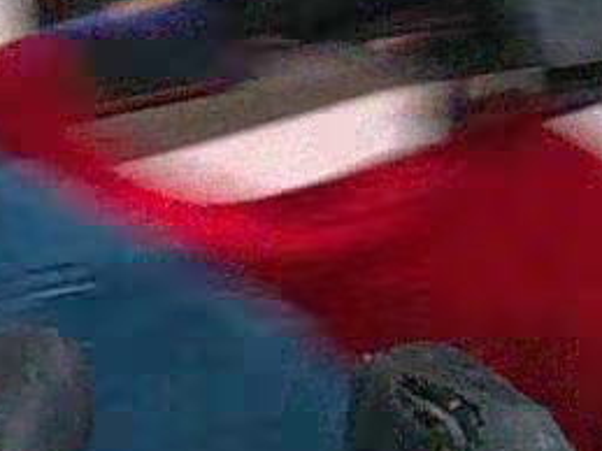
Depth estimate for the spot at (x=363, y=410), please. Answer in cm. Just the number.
9.3

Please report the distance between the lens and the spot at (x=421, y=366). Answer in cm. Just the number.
8.8

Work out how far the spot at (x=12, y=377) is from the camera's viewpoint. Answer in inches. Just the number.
3.1

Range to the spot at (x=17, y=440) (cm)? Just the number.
7.0

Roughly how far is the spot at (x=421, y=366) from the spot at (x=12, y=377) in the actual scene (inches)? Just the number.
1.4

